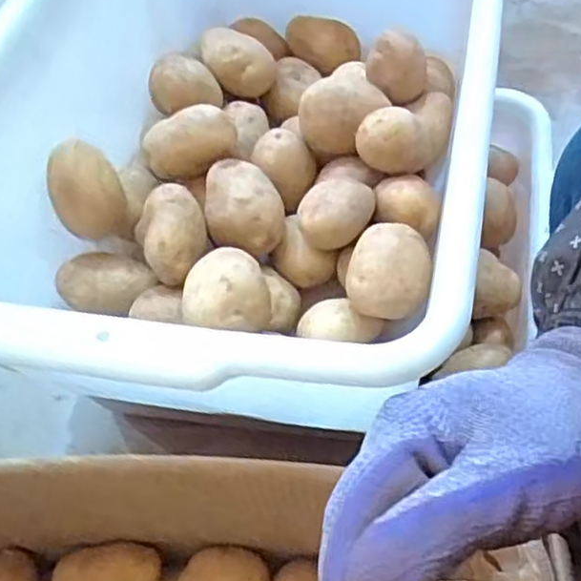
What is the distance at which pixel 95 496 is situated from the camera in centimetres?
43.2

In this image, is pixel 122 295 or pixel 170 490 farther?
pixel 122 295

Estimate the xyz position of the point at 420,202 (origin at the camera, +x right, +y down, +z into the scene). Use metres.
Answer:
(0.106, -0.071, 0.550)

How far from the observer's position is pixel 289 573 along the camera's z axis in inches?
19.51

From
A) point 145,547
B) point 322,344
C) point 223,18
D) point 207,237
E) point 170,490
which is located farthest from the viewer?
point 223,18

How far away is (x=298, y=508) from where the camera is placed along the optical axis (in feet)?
1.37

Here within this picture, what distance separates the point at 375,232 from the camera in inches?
20.04

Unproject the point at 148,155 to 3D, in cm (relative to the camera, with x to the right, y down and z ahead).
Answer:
(-12.0, -11.7, 60.8)

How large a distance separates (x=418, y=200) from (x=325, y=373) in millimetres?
251

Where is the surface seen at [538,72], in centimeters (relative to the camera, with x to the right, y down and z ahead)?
(39.2, -34.5, 104.5)

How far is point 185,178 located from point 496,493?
472 millimetres

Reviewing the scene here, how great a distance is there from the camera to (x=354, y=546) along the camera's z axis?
0.641 ft

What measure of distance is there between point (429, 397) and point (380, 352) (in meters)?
0.12

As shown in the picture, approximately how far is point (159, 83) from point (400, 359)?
1.354ft

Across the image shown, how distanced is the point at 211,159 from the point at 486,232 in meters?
0.30

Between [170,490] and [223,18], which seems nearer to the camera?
[170,490]

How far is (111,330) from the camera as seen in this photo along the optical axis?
374 mm

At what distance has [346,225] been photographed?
1.773ft

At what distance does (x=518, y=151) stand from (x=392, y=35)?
23.1 cm

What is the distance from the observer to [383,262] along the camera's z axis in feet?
1.63

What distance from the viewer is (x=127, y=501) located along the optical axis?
0.44 m

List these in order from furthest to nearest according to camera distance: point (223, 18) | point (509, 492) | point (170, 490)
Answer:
point (223, 18) > point (170, 490) > point (509, 492)
